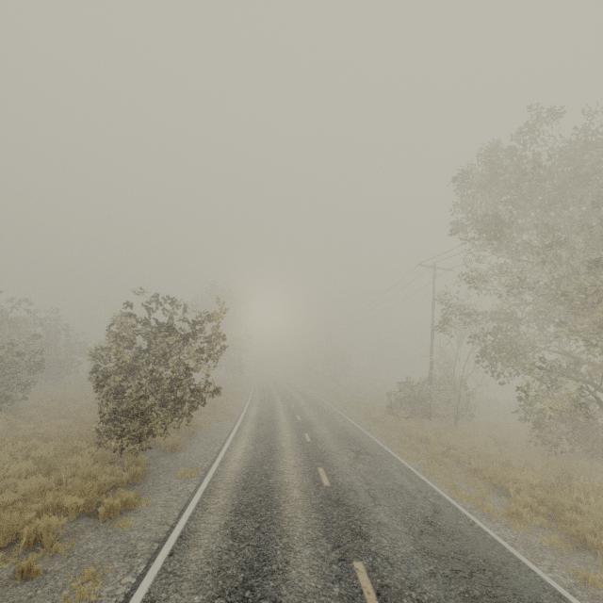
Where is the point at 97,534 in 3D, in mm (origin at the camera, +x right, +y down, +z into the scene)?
(-4342, 4964, 6418)

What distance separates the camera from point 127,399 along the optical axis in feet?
30.6

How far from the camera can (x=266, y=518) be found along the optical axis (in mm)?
7004

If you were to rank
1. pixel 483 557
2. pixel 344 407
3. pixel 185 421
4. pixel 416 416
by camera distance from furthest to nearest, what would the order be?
pixel 344 407, pixel 416 416, pixel 185 421, pixel 483 557

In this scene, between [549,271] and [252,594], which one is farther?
[549,271]

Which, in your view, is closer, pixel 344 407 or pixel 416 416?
pixel 416 416

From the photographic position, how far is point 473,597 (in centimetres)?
496

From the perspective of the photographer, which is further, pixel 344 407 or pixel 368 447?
pixel 344 407

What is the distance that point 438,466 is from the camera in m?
12.4

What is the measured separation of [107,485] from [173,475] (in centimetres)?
191

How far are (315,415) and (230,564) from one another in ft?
51.5

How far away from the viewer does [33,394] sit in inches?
840

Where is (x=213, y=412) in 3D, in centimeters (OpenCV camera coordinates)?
(-563, 708, 1928)

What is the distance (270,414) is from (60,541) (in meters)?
14.8

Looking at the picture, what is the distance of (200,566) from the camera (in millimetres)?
5344

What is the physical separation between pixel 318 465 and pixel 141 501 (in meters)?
5.59

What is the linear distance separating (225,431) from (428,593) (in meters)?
12.5

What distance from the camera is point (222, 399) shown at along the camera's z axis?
26828 millimetres

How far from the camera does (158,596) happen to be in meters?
4.67

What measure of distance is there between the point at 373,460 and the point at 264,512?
608 centimetres

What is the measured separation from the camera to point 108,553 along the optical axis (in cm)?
585

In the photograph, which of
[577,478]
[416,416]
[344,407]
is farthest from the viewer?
[344,407]
